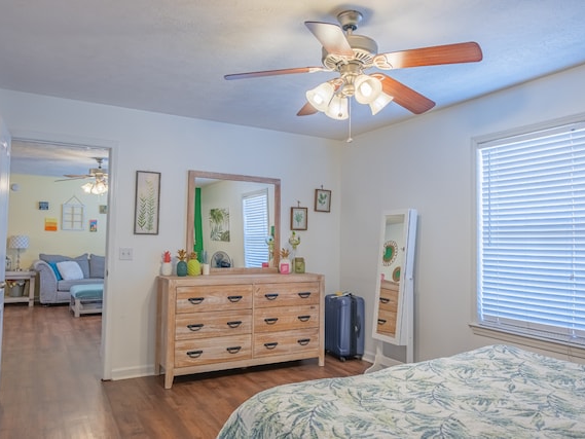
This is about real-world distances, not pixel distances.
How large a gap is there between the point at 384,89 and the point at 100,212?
7.82m

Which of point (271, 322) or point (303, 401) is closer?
point (303, 401)

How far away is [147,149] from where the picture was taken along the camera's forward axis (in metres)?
4.16

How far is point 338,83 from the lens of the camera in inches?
93.3

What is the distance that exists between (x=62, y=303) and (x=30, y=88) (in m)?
5.47

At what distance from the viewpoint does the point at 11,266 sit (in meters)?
8.15

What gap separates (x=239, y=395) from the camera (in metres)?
3.55

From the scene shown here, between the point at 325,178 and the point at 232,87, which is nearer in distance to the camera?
the point at 232,87

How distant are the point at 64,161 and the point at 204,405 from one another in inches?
200

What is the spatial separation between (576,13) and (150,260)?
3.60 metres

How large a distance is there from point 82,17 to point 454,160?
291 centimetres

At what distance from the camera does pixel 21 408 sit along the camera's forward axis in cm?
319

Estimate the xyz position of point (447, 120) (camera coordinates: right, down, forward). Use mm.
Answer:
(1338, -851, 3885)

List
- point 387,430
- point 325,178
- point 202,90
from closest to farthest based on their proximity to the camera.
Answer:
point 387,430 < point 202,90 < point 325,178

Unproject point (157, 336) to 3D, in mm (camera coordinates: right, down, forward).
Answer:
(-1213, 1056, 4064)

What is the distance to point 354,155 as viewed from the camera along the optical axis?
5.00 meters

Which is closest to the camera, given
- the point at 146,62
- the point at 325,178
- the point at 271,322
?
the point at 146,62

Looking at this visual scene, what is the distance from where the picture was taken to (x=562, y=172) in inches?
119

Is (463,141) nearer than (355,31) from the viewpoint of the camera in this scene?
No

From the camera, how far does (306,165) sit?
5.00 metres

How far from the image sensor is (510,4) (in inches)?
85.8

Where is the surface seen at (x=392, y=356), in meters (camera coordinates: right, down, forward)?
(0.96, 1.32, 4.35)

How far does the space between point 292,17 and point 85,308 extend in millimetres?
6215
